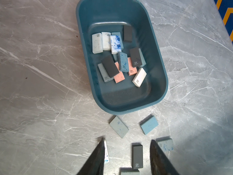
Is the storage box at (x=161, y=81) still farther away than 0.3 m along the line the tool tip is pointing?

Nope

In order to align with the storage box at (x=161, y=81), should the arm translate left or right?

The answer is right.

